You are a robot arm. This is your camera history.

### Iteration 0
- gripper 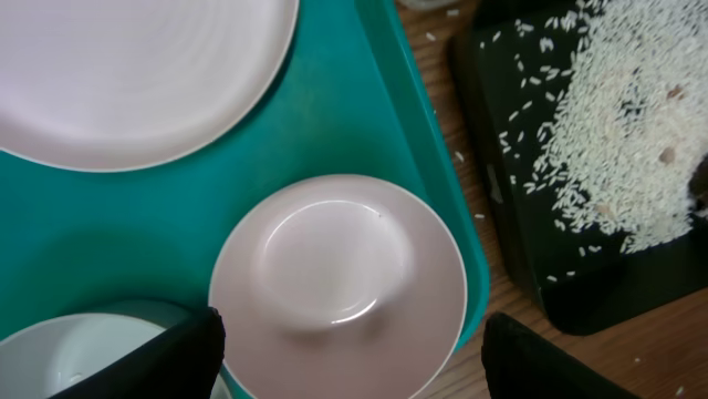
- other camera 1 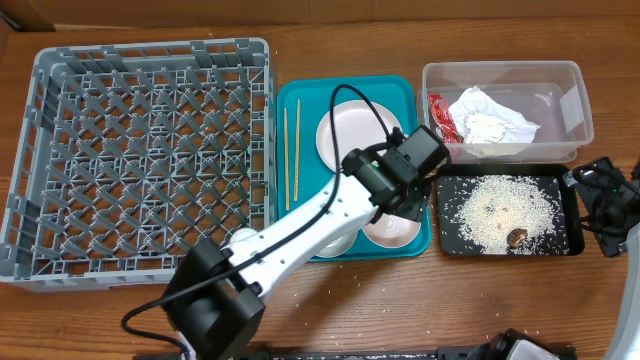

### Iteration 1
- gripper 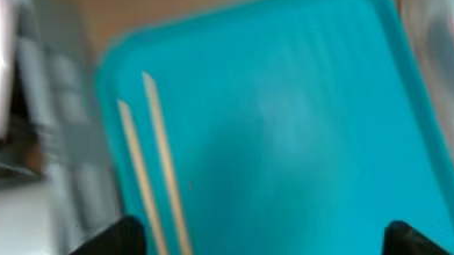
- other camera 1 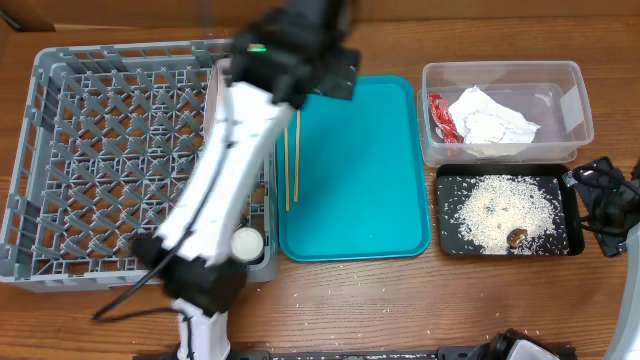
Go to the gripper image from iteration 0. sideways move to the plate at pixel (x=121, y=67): Left: 12.1 cm.
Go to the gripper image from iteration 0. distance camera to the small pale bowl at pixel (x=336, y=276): 21.1 cm.
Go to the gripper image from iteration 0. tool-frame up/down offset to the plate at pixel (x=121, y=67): Up: 5.3 cm.
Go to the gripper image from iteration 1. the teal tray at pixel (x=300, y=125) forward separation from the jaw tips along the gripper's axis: 26.6 cm.
